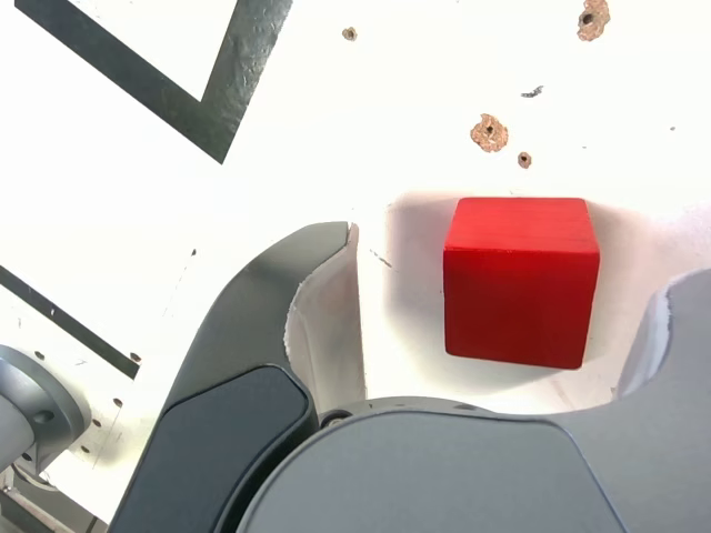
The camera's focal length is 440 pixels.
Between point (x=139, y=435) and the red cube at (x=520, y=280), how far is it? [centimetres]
The Euclidean distance from the red cube at (x=520, y=280) to point (x=139, y=435) measures 32.8 centimetres.
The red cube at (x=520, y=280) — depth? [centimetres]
The image puts the red cube at (x=520, y=280) at a depth of 11.6 centimetres.
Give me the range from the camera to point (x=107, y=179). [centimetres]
The camera sees point (x=107, y=179) at a depth of 20.9 centimetres.
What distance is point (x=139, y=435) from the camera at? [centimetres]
In this image, the depth of point (x=139, y=435) is roughly 33.4 centimetres.
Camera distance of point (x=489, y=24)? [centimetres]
The distance between the lens and point (x=489, y=24) is 12.6 centimetres.
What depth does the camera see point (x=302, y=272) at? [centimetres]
Measured from the camera, point (x=302, y=272) is 9.4 centimetres away.
